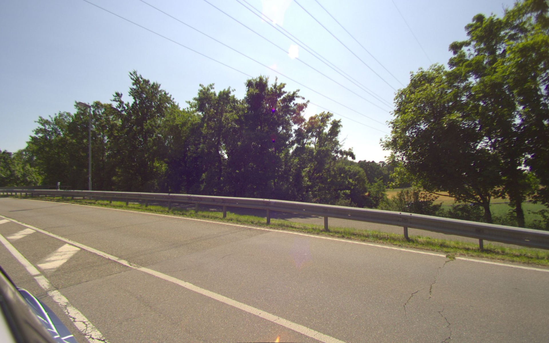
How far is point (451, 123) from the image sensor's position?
388 inches

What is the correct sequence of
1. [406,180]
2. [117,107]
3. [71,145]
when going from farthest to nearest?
[71,145] → [117,107] → [406,180]

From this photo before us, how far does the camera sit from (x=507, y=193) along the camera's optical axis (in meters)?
11.4

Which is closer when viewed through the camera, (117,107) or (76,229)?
(76,229)

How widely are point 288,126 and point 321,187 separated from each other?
4.43m

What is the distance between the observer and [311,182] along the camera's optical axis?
57.4 feet

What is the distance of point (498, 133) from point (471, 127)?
379cm

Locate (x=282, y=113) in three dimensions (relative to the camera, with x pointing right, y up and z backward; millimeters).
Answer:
(695, 3195, -16527)

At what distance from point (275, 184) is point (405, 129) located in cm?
800

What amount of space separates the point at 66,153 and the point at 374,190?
48249 millimetres

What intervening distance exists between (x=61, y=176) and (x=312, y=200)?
36226 mm

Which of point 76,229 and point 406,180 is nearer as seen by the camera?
point 76,229

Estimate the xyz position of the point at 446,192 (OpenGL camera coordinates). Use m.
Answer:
(7.22, -0.86, -11.67)

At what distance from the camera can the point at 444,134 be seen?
10.6 meters

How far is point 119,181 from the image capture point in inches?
1061

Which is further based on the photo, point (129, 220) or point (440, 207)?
point (440, 207)

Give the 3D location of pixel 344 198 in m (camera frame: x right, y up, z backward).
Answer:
(4.17, -1.55, -16.09)

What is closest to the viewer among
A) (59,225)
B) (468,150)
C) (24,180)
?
(59,225)

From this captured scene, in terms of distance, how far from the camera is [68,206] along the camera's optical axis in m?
17.6

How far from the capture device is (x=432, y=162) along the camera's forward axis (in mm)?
11394

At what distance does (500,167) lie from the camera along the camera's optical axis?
10537mm

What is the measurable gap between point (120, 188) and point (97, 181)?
5754 mm

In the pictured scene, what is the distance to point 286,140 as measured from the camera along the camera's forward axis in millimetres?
14814
